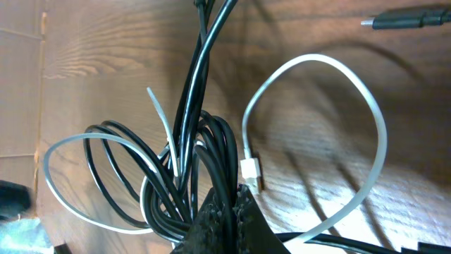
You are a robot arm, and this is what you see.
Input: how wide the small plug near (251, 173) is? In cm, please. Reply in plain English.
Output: Approximately 1.4 centimeters.
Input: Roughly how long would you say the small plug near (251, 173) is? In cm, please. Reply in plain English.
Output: I'd say 2.6 centimeters.
